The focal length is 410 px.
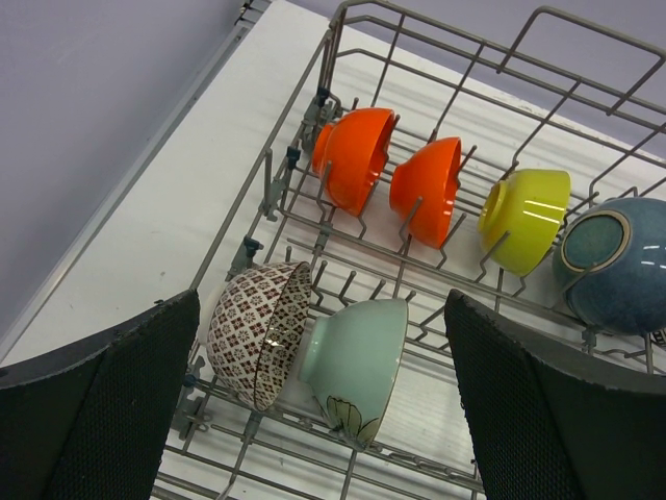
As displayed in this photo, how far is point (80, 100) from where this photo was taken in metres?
0.40

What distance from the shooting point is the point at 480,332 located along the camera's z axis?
11.2 cm

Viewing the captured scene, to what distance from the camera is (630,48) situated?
0.52 meters

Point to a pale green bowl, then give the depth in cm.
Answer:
(359, 359), 27.6 cm

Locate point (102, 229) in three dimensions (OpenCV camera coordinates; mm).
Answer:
(-252, -25, 426)

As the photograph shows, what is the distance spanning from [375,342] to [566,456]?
210 millimetres

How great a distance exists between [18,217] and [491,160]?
0.54 metres

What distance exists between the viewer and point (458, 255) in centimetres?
46.7

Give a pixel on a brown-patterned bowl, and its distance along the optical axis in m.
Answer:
(255,328), 0.258 m

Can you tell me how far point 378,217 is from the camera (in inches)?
18.50

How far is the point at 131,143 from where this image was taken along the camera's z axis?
0.50m

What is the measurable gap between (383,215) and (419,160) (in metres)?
0.10

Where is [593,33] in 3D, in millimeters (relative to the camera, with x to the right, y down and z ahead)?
(330, -285, 521)

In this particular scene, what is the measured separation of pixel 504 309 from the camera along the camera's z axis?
44.8cm

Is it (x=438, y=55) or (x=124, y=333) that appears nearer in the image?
(x=124, y=333)

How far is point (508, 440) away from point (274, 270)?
0.705ft

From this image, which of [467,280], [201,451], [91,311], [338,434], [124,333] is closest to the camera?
[124,333]

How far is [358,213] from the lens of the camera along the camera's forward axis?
40.3cm

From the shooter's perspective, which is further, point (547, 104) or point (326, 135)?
point (547, 104)
